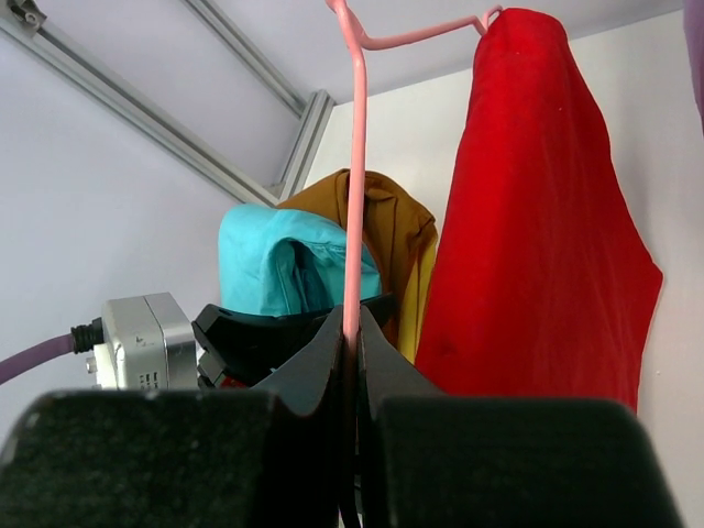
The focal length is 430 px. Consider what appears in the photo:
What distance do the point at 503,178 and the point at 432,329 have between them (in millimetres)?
87

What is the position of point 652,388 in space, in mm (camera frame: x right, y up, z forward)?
(256, -106, 369)

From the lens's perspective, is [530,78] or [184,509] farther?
[530,78]

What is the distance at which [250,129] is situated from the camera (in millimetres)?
847

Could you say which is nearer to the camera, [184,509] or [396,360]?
[184,509]

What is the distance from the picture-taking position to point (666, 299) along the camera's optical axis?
393 mm

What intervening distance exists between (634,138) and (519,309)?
40.7 centimetres

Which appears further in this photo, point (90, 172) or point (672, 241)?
point (90, 172)

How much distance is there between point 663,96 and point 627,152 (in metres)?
0.079

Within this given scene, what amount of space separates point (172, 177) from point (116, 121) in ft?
0.386

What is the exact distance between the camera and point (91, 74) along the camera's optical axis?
1.789 ft

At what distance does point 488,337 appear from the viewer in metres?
0.184

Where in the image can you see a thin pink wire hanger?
(354, 165)

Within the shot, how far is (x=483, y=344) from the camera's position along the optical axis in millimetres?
182

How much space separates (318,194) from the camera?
0.389 m

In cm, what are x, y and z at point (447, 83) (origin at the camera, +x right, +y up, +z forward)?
(15.0, 30.6, 71.4)

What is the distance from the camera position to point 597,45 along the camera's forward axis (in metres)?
0.566

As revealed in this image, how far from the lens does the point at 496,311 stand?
0.189m
